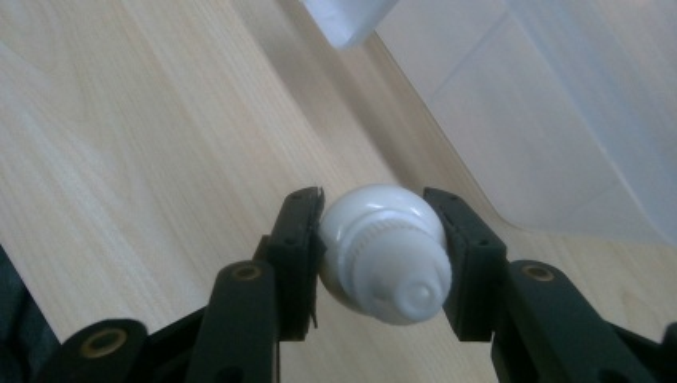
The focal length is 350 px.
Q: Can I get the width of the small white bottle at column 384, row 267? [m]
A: Roughly 0.027 m
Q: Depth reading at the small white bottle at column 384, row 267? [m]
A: Roughly 0.068 m
